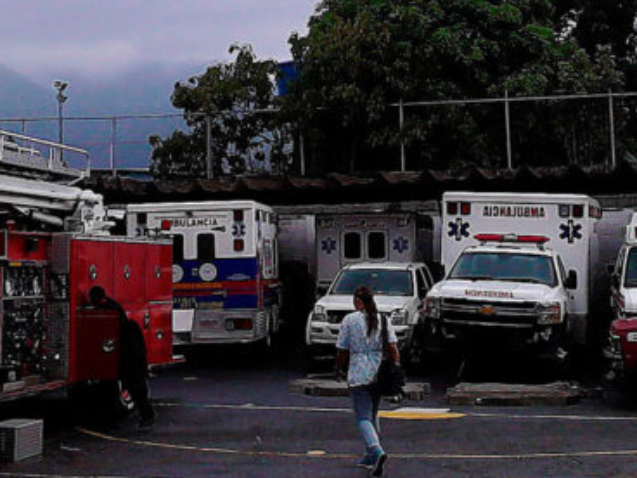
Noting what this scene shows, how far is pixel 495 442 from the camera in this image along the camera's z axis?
1374 cm

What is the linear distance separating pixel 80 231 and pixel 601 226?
1381 cm

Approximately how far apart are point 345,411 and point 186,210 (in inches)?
306

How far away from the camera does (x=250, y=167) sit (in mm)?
36514

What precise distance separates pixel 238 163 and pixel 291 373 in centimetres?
1490

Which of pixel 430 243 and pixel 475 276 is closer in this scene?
pixel 475 276

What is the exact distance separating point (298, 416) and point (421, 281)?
7827 mm

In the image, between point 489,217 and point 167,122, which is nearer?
point 489,217

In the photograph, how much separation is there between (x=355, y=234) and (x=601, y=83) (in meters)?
14.9

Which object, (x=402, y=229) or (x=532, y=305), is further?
(x=402, y=229)

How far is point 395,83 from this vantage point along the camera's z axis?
35861mm

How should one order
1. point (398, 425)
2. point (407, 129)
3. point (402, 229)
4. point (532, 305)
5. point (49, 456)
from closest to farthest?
1. point (49, 456)
2. point (398, 425)
3. point (532, 305)
4. point (402, 229)
5. point (407, 129)

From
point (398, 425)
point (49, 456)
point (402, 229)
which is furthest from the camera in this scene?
point (402, 229)

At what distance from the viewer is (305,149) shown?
37386 mm

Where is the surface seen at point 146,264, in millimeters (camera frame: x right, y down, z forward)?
(-2368, 344, 17233)

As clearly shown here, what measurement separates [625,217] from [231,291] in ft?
31.4

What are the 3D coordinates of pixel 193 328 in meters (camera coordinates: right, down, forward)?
(-2.31, 1.64, 23.05)

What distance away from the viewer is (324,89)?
36014mm

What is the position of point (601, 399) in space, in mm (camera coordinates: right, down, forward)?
(3985, 2259, 17903)

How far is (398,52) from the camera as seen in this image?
36.6 metres

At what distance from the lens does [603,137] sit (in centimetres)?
3416

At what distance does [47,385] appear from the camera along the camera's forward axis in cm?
1423

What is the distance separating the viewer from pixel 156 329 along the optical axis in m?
17.5
